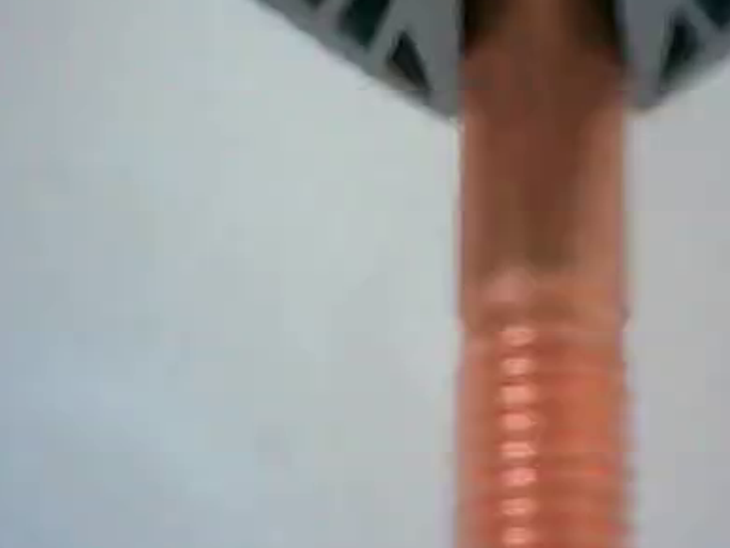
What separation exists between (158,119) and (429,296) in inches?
2.50

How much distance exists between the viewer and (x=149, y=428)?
0.600ft

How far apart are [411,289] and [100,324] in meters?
0.064

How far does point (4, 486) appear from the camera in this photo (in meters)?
0.185

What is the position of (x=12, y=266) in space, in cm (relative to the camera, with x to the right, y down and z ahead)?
(-7.1, -0.2, 16.8)

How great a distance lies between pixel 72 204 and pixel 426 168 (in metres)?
0.069

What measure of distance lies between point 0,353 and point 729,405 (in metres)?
0.151

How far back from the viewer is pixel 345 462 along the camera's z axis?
0.618 ft

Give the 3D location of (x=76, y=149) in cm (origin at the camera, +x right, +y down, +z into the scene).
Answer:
(-5.5, -2.4, 16.0)

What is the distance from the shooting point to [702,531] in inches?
7.66

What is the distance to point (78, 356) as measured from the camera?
17.6 cm

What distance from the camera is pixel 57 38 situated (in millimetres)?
152

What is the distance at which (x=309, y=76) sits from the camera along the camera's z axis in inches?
6.08

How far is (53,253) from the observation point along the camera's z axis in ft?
0.549

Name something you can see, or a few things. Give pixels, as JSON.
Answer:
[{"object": "bolt", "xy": [539, 385]}]
